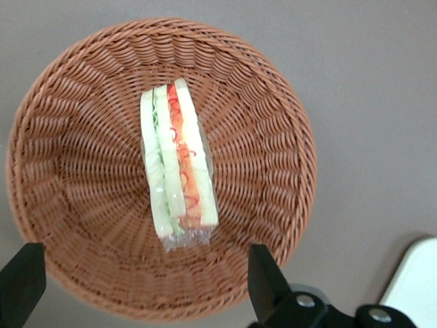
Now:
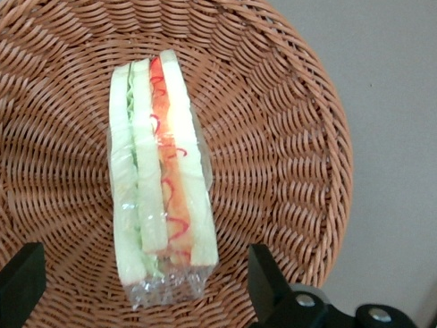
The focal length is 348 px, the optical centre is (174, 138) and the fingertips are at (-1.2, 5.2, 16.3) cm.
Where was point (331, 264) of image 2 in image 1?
[303, 229]
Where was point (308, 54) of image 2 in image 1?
[281, 80]
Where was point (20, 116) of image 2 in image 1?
[73, 129]
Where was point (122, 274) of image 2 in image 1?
[158, 231]
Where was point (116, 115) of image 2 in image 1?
[146, 128]
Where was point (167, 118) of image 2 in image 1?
[182, 130]
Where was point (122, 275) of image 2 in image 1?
[158, 232]
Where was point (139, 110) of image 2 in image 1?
[162, 124]
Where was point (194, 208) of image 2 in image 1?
[202, 189]
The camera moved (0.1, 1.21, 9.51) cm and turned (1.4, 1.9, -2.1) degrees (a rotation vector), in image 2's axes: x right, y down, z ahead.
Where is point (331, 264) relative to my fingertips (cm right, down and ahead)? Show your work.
Match in image 1: (303, 229)
Lens distortion: small
Corrected for the turn = (303, 229) rotated by (-1.4, -1.9, 2.1) degrees = (287, 241)
Parallax in x = 287 − 331 = -44 px
Pixels from centre = 287 − 174 = 113 px
Depth = (focal length × move right − pixels from centre × move ahead) / parallax = (348 × 0.1 − 113 × 9.51) / (-44) = (34.8 − 1074.63) / (-44) = -1039.83 / (-44) = 23.6 cm
Right of the camera ≈ 10.8 cm
Down from the camera ≈ 8.6 cm
Offset = (right, down, depth) − fingertips = (10.8, 8.6, 23.6) − (-1.2, 5.2, 16.3) = (12.0, 3.4, 7.3) cm
If I closed now, would that point be between the fingertips? no
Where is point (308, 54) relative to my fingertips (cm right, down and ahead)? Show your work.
Match in image 1: (281, 80)
Lens distortion: small
Corrected for the turn = (281, 80) rotated by (-1.4, -1.9, 2.1) degrees = (270, 93)
Parallax in y = 93 − 54 = 39 px
Pixels from centre = 93 − 138 = -45 px
Depth = (focal length × move down − pixels from centre × move ahead) / parallax = (348 × 1.21 − (-45) × 9.51) / 39 = (421.08 − (-427.95)) / 39 = 849.03 / 39 = 21.8 cm
Right of the camera = (x − centre x) × depth / focal length = (308 − 174) × 21.8 / 348 = 8.4 cm
Down from the camera = (y − centre y) × depth / focal length = (54 − 138) × 21.8 / 348 = -5.3 cm
Offset = (right, down, depth) − fingertips = (8.4, -5.3, 21.8) − (-1.2, 5.2, 16.3) = (9.6, -10.5, 5.5) cm
If I closed now, would that point be between the fingertips? no
